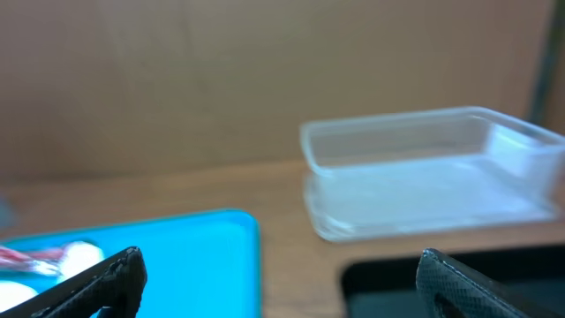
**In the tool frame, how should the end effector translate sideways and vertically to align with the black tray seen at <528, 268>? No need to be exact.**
0.25 m right / 0.15 m down

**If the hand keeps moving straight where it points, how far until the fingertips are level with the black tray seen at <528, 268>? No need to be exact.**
About 0.15 m

